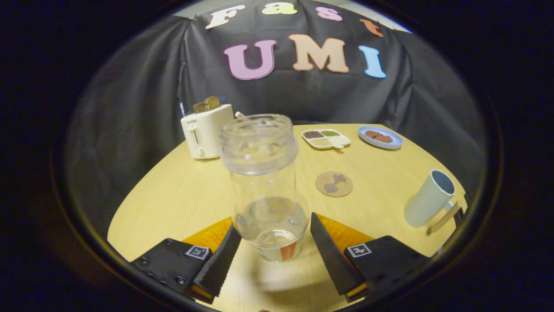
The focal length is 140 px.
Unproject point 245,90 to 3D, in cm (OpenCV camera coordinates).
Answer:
(-19.5, -43.4, 65.0)

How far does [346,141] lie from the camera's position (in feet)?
1.40

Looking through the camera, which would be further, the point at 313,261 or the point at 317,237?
the point at 313,261

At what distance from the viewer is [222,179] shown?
12.41 inches

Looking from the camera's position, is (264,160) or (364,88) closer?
(264,160)

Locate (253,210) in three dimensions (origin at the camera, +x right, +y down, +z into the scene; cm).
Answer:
(-1.9, 3.8, 8.8)

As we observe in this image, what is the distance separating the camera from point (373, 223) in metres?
0.18

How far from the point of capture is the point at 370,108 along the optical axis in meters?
0.67

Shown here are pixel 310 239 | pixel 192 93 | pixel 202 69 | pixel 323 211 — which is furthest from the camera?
pixel 192 93

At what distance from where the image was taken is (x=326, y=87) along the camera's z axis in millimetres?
627

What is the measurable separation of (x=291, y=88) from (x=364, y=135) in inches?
17.93

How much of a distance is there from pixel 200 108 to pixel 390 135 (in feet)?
2.43

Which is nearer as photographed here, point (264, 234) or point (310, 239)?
point (264, 234)

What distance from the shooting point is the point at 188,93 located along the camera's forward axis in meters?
0.63

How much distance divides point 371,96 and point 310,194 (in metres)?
0.78

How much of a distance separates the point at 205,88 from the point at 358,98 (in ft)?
2.86

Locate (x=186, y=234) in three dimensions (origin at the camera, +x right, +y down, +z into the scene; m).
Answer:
(-0.166, 0.147, 0.174)

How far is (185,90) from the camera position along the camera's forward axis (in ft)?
2.00

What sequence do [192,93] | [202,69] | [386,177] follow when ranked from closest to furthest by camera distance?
1. [386,177]
2. [202,69]
3. [192,93]

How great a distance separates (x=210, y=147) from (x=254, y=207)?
0.34 meters

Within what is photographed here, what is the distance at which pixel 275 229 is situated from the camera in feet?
0.31

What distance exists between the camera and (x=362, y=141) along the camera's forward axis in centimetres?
45.8

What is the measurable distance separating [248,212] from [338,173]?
0.857 feet
